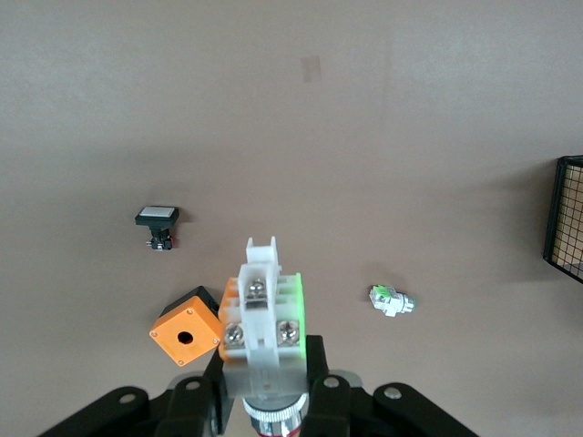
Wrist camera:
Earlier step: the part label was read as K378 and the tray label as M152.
Which one is more in the foreground, the spot seen at (261, 314) or the surface at (320, 340)? Use a full sentence.
Answer: The nearer to the camera, of the spot seen at (261, 314) and the surface at (320, 340), is the spot seen at (261, 314).
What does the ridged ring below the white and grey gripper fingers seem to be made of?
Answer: It seems to be made of shiny metal.
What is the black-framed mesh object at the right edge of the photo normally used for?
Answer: It looks like a mesh basket or bin, which is normally used for holding things.
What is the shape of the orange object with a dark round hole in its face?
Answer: It is boxy, with a roughly square orange face.
Estimate the camera's range to the surface at (363, 414). Use a full sentence.
Answer: The distance between the lens and the surface at (363, 414) is 107 millimetres.
the depth at the surface at (438, 227)? Use a full sentence.
Answer: The surface at (438, 227) sits 516 millimetres from the camera.
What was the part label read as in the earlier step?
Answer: K378
